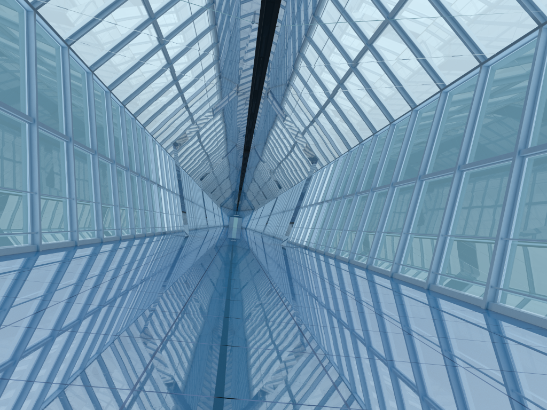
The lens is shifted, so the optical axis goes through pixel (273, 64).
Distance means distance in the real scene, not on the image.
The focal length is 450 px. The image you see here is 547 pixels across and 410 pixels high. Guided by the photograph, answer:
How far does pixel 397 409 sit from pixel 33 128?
8.13m

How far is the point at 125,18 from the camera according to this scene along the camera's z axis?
8159 mm

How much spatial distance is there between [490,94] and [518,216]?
10111 millimetres

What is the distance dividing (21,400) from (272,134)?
44.0ft

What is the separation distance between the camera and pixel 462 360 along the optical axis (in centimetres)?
326

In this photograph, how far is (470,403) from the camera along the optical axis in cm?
237

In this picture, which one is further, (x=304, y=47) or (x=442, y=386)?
(x=304, y=47)

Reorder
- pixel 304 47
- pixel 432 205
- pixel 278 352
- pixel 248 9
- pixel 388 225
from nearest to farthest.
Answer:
1. pixel 278 352
2. pixel 248 9
3. pixel 304 47
4. pixel 388 225
5. pixel 432 205

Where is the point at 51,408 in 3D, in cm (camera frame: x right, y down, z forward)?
(-88, 137, 180)

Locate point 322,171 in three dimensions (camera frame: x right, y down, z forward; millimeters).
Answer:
(2485, 5468, 22995)

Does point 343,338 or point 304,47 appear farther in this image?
point 304,47

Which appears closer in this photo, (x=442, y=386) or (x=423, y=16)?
(x=442, y=386)

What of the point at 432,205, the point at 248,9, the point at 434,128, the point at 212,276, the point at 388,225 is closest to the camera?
the point at 248,9

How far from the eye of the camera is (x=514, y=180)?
6.85 metres

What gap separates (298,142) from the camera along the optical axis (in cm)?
1722

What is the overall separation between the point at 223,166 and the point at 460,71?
18.2m

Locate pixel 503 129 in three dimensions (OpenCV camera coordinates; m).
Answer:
(18.79, 5.37, 36.86)

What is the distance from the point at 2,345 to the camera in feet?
8.27

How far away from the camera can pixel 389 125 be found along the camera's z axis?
608 inches

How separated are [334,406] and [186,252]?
32.0ft

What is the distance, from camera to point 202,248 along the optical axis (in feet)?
43.5

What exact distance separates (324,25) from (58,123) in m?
27.5

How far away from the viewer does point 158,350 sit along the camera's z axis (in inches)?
108
